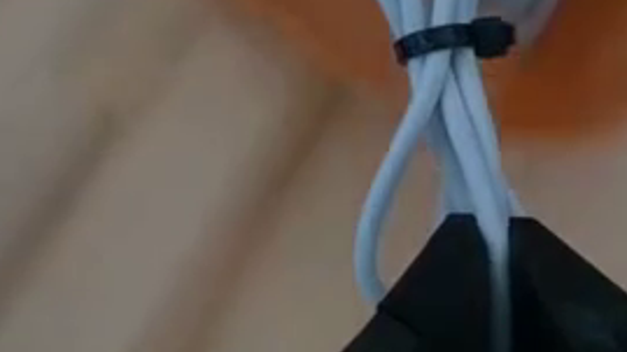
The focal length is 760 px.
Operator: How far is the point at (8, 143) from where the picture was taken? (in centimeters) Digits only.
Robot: 30.7
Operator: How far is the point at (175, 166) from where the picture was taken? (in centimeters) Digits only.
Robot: 30.3
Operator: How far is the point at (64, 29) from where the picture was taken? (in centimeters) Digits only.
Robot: 30.6
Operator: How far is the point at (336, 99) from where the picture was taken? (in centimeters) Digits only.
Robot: 29.9
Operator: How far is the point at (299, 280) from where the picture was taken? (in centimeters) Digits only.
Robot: 29.9
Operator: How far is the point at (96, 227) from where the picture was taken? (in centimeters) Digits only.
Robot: 30.5
